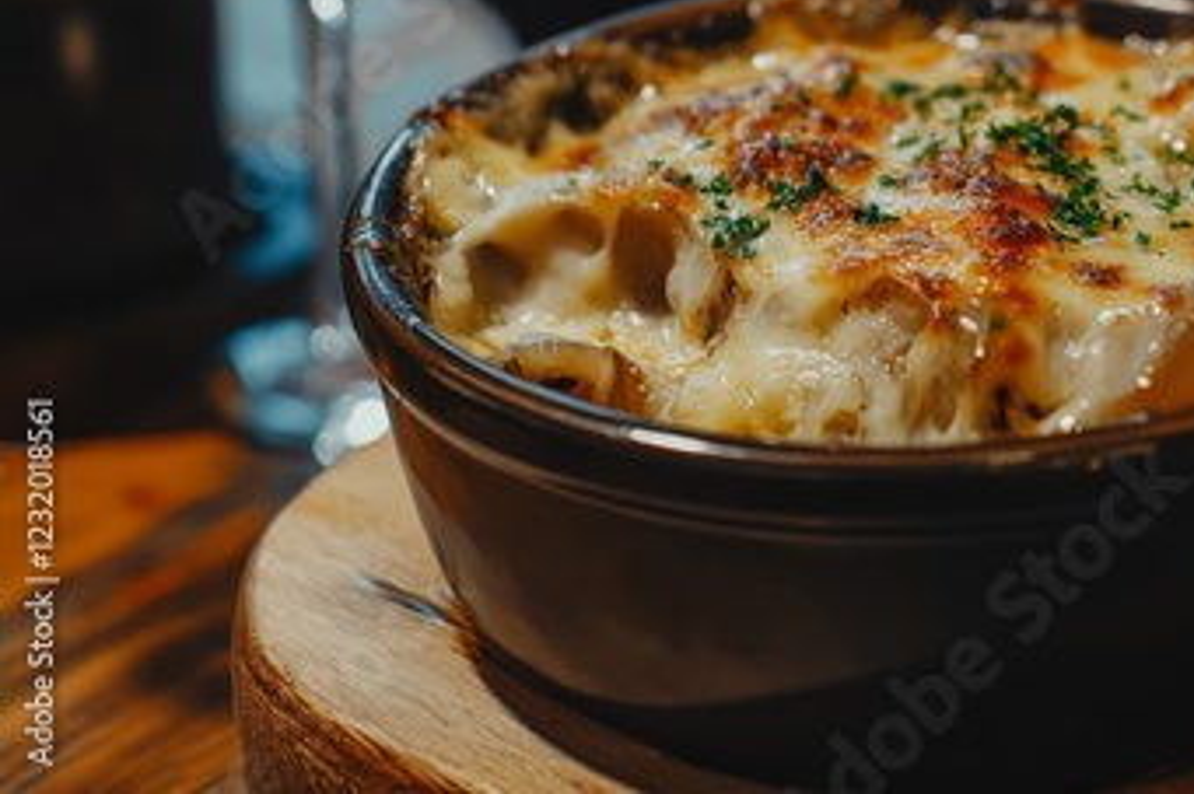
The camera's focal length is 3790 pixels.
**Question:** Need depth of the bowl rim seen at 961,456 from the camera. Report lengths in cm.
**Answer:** It's about 46.8cm away.

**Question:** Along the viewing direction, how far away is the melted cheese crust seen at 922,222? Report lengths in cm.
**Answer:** It's 52.8cm away.

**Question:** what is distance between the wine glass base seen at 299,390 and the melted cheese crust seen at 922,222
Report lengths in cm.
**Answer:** They're about 20.1cm apart.

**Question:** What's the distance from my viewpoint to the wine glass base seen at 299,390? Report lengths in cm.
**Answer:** 69.3cm or so.

